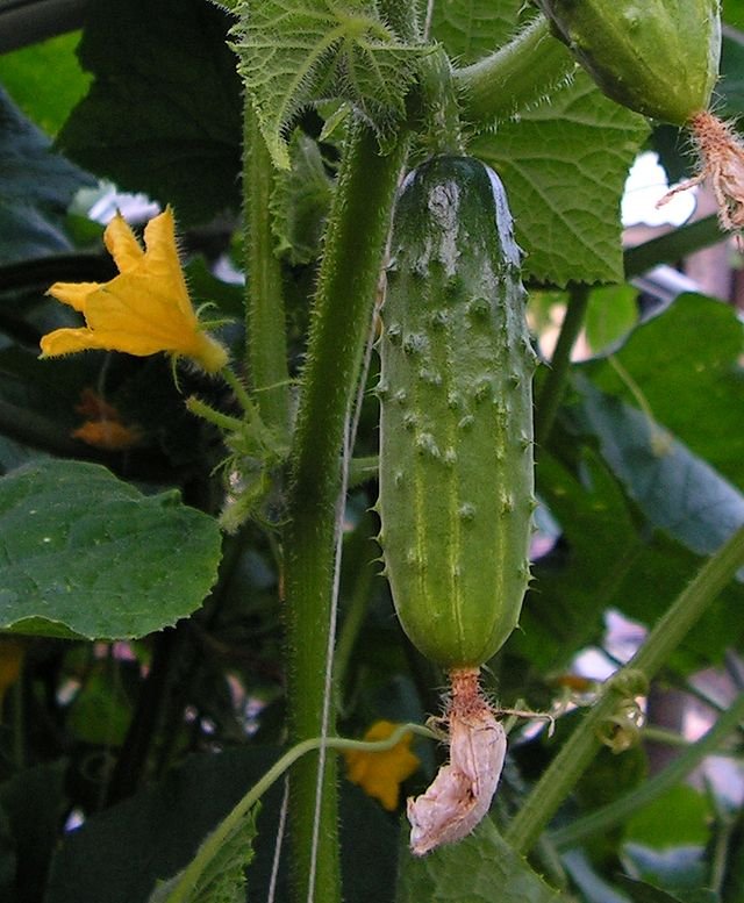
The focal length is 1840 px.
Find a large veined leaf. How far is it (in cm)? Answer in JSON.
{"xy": [566, 181], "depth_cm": 45.0}
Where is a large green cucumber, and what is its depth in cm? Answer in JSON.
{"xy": [455, 415], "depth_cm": 34.8}
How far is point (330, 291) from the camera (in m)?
0.38
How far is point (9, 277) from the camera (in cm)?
51.9
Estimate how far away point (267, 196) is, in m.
0.43
